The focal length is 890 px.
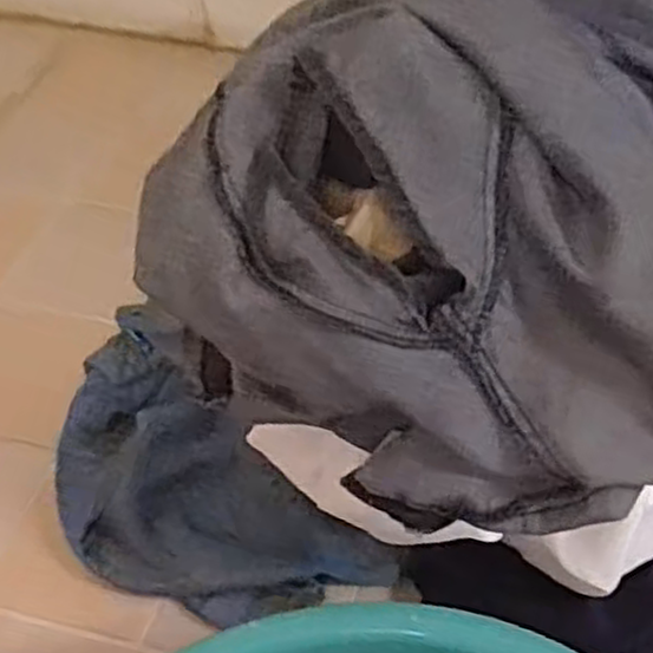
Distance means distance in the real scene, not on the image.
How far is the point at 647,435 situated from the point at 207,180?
259 millimetres

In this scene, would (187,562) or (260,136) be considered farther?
(187,562)

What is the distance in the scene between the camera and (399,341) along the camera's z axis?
426mm

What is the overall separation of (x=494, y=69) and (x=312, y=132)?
0.095 m

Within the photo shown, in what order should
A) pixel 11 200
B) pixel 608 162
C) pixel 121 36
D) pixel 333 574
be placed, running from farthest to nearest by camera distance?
pixel 121 36 → pixel 11 200 → pixel 333 574 → pixel 608 162

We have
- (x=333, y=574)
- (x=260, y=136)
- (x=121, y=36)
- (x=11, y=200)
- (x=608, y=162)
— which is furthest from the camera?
(x=121, y=36)

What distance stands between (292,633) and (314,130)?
0.888 ft

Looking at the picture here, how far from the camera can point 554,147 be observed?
0.421 meters

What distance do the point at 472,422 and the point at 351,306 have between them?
8.3 cm

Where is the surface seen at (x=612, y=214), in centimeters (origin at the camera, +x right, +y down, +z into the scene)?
(12.9, -5.1, 39.4)

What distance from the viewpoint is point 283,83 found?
48.6 cm

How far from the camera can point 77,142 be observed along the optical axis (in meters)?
1.144

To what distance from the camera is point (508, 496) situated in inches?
17.76

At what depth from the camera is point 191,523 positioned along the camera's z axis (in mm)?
713

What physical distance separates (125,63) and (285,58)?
0.787 m

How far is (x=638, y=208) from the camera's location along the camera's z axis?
39.2 cm

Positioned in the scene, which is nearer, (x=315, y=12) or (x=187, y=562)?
(x=315, y=12)

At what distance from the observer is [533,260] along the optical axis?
42.7cm

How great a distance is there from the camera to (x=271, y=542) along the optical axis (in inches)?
27.89

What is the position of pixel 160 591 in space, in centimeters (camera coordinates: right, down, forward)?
(-12.8, 20.7, 70.4)

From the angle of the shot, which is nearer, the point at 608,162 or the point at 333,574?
the point at 608,162

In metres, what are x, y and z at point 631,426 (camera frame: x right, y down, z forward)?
(0.150, 0.049, 0.421)

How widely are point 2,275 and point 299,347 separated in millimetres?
665
